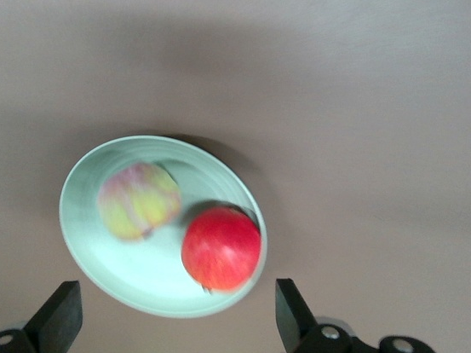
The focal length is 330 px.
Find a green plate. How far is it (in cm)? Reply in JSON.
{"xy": [142, 274], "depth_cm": 39.7}
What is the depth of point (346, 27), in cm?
25.9
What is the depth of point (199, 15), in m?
0.279
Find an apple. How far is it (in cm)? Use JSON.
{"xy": [221, 240], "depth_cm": 29.4}
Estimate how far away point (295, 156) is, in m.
0.310
